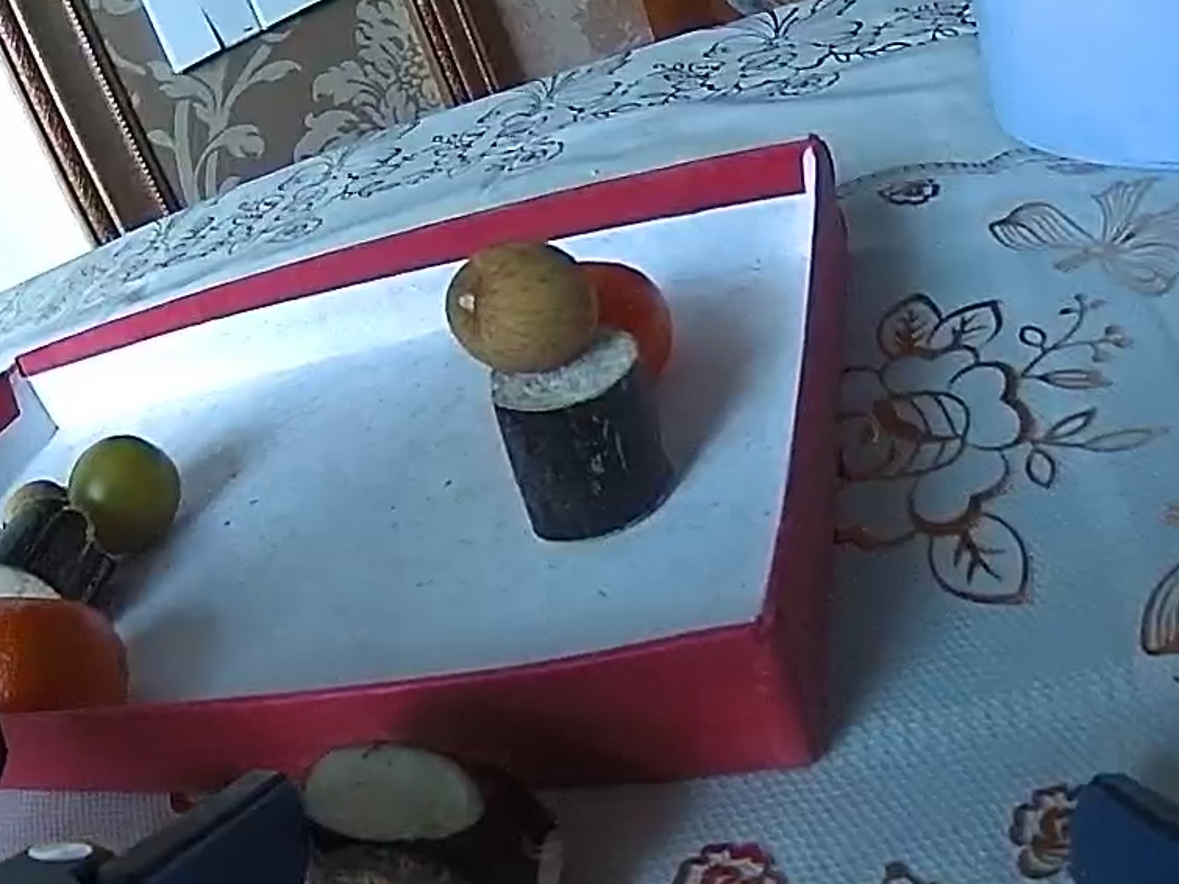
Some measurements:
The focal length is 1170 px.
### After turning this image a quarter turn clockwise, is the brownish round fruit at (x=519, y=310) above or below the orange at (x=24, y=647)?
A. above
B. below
B

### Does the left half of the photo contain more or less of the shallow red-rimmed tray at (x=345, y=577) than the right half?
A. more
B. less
A

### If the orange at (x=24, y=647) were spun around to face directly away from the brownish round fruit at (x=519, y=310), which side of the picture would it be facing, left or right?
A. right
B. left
B

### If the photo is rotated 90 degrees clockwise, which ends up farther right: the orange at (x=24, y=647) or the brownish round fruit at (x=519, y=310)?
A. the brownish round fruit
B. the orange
A

